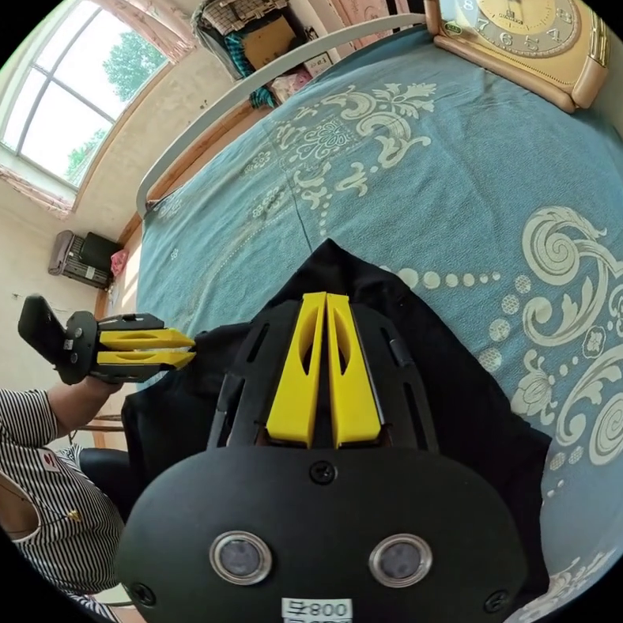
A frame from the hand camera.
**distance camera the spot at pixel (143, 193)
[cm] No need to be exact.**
48 cm

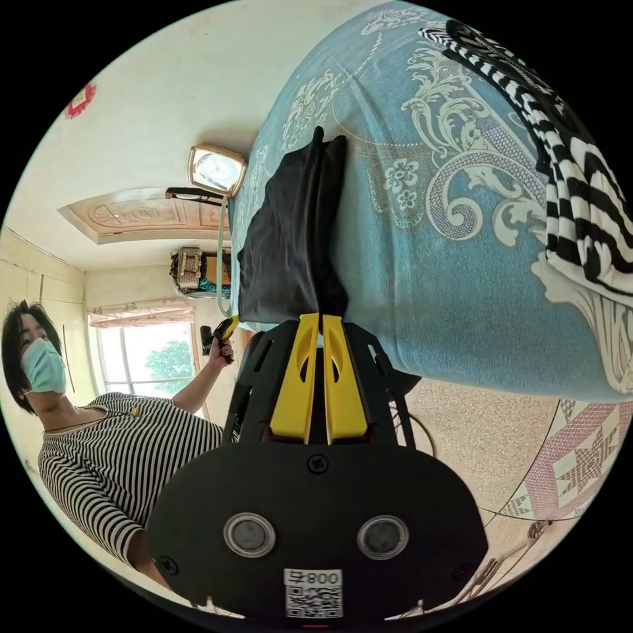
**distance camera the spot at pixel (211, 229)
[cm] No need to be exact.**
207 cm

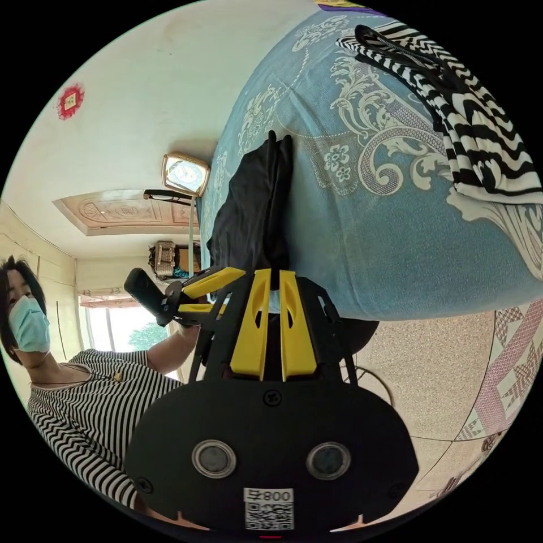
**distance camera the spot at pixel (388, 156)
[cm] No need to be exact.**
10 cm

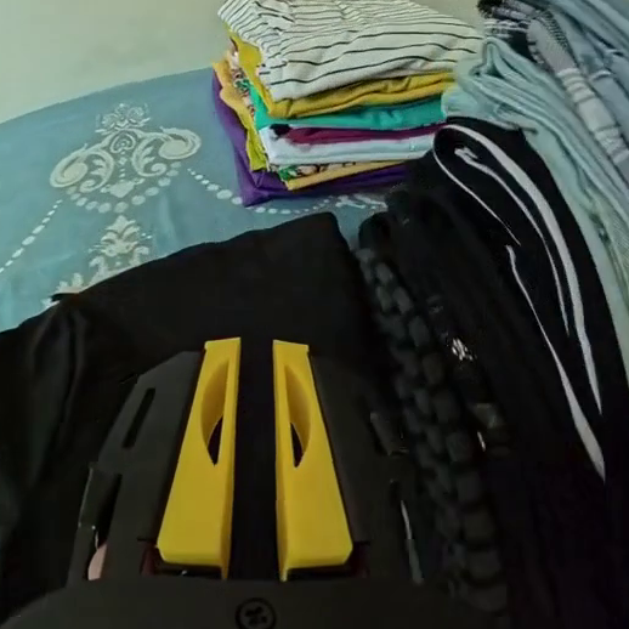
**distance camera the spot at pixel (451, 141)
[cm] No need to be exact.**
19 cm

